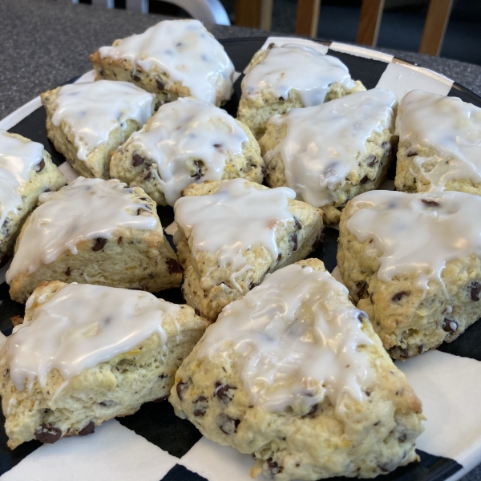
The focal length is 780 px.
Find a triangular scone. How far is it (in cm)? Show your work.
Pixel: (299, 381)
Edge pixels: (205, 333), (417, 456)
Span in pixels = √((417 - 205)² + (456 - 333)²) = 245 px
Real span ≈ 8.0 cm
Distance from the camera = focal length · real span / span in pixels = 780 · 8.0 / 245 = 25.5 cm
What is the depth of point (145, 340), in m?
0.27
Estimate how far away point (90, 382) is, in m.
0.27
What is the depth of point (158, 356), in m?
0.28
